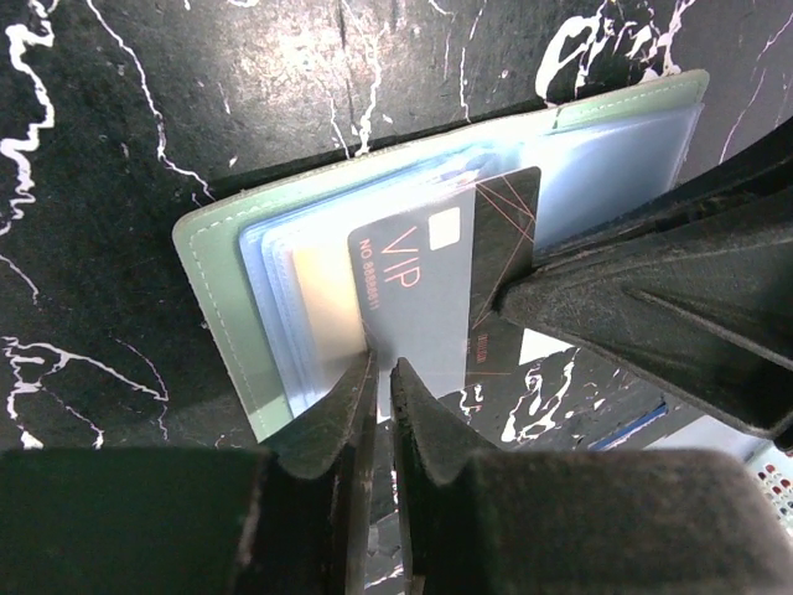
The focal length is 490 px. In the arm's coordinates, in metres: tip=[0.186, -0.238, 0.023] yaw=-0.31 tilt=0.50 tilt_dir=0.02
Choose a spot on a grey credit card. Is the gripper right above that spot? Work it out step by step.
Grey credit card: at (411, 257)
Going straight down, the gripper lands at: (366, 339)
Gap right in the picture ≈ 0.009 m
Gap up in the picture ≈ 0.038 m
Picture right, in the arm's axes = (cos(yaw), sin(yaw)) = (cos(-0.31), sin(-0.31)) = (0.952, -0.305)
Picture up, in the arm's axes = (-sin(yaw), cos(yaw)) = (0.305, 0.952)
Move = gap right × picture right + gap up × picture up = 0.009 × (0.952, -0.305) + 0.038 × (0.305, 0.952) = (0.020, 0.033) m
New position = tip + move = (0.186, -0.238) + (0.020, 0.033) = (0.206, -0.205) m
Distance to move = √(0.020² + 0.033²) = 0.039 m
Lined up (within 0.02 m)? 0.039 ≥ 0.02, so no
